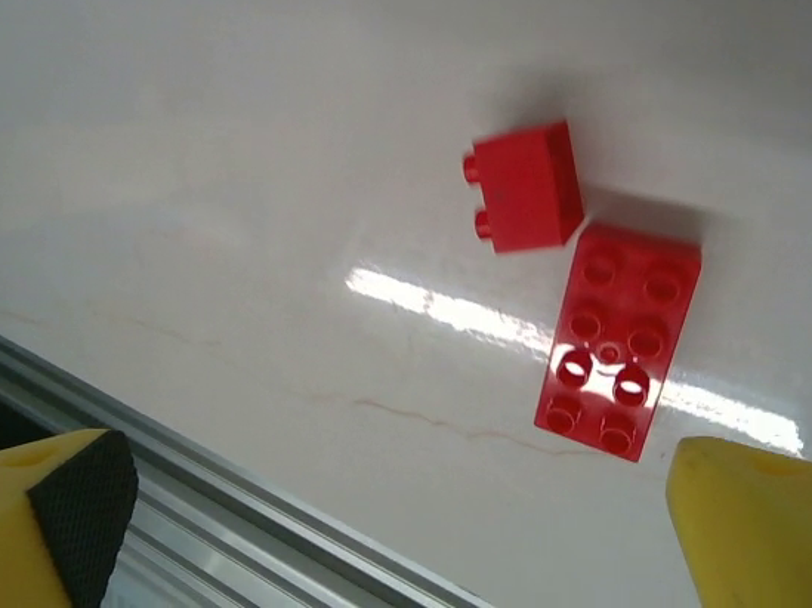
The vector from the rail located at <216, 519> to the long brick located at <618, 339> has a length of nine inches.
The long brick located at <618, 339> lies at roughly six inches from the camera.
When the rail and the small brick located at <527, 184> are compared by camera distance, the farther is the rail.
